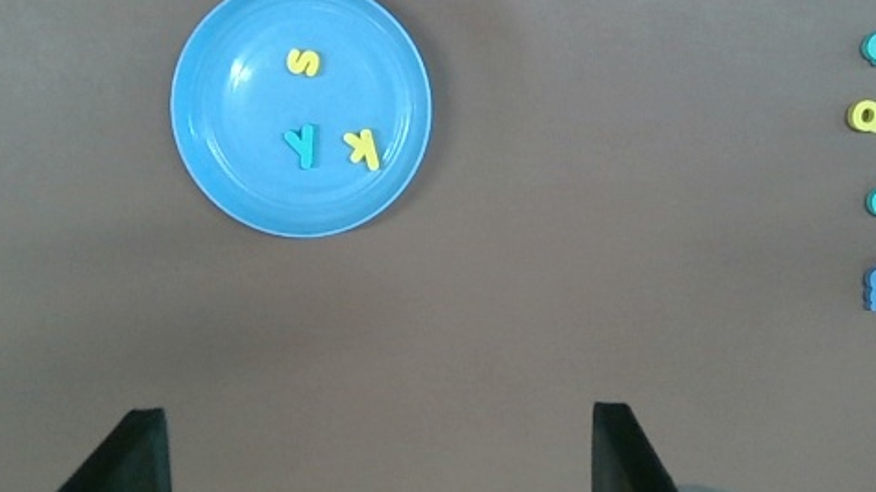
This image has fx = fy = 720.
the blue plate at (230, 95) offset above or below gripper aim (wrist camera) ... Up: 6.9 cm.
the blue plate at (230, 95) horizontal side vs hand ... Left.
